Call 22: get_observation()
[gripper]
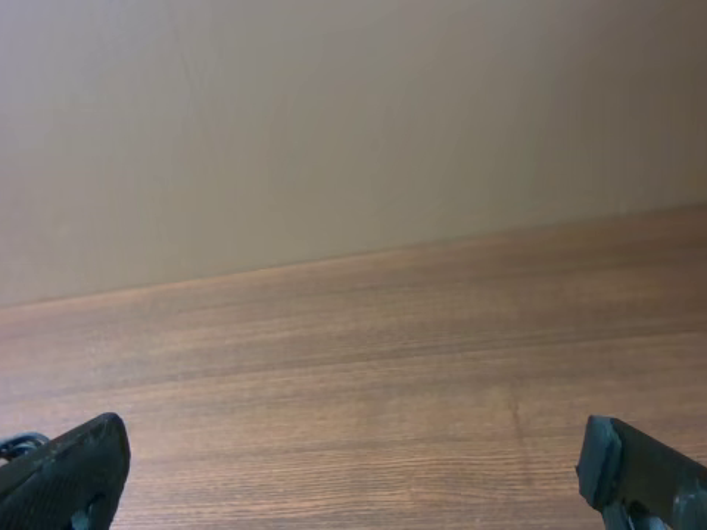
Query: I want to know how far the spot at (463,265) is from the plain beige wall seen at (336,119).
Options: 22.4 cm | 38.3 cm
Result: 22.4 cm
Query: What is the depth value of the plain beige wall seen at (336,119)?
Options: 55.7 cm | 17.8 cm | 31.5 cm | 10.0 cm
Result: 55.7 cm
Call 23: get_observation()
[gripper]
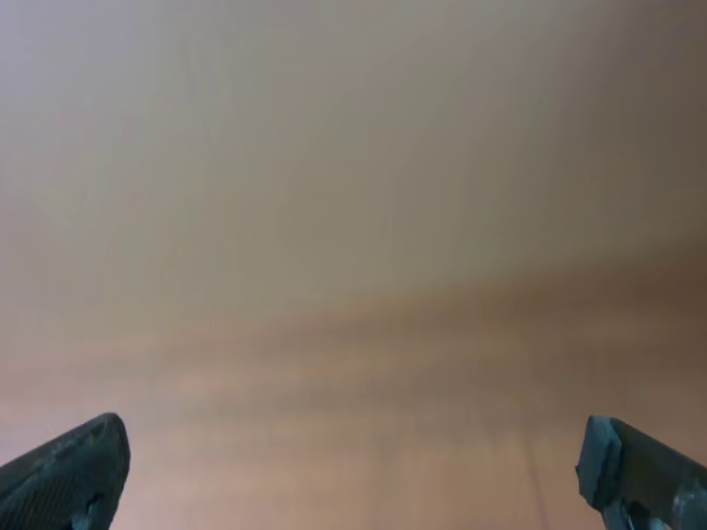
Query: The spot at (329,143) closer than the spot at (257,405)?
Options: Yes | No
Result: No
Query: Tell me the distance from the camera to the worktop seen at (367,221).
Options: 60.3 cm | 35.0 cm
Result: 60.3 cm
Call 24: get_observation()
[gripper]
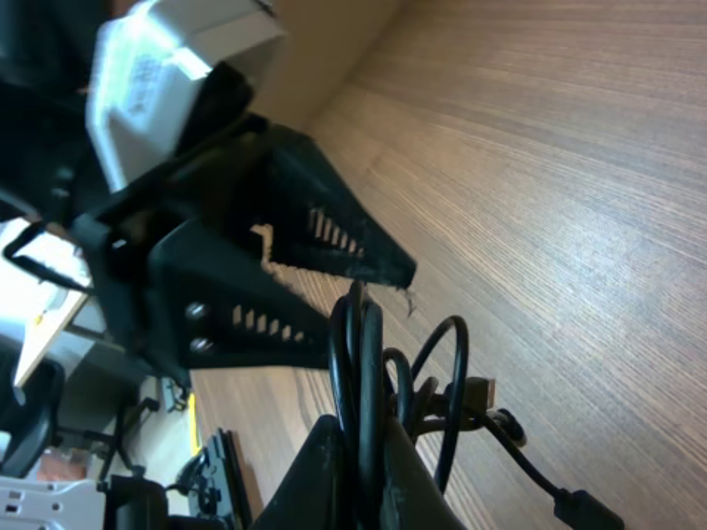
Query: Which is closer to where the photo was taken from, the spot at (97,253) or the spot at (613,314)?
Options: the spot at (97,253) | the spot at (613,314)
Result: the spot at (97,253)
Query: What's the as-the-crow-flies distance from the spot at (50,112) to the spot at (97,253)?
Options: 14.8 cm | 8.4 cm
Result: 8.4 cm
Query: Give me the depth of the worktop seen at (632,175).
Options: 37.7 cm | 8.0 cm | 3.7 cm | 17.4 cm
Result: 37.7 cm
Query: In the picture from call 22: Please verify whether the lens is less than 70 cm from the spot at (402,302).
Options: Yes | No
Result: Yes
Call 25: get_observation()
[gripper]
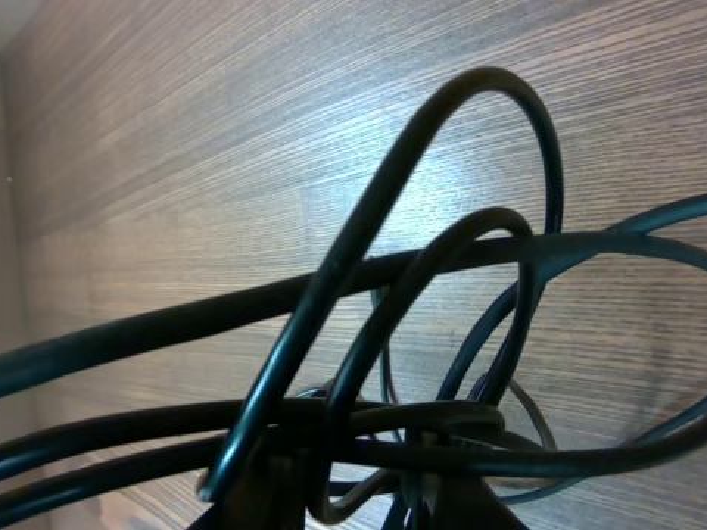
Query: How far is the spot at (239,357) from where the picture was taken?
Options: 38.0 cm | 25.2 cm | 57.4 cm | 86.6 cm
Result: 38.0 cm
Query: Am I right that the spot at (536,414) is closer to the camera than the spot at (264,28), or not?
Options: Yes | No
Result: Yes
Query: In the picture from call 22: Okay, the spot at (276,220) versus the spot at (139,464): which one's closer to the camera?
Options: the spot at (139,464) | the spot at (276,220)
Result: the spot at (139,464)
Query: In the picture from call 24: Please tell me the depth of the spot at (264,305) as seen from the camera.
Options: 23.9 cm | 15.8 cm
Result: 15.8 cm
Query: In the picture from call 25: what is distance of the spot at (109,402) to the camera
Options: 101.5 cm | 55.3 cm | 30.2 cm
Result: 55.3 cm
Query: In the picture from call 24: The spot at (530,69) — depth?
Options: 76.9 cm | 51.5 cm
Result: 51.5 cm
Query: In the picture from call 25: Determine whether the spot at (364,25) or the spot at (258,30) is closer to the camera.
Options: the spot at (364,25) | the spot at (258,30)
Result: the spot at (364,25)
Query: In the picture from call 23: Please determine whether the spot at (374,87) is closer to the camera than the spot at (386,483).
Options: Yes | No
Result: No
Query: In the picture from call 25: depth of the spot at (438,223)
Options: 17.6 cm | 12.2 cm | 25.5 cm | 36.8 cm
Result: 25.5 cm
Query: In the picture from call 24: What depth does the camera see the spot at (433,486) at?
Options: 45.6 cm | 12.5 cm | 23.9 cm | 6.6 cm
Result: 6.6 cm
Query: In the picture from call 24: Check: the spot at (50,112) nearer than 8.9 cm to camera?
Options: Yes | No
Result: No
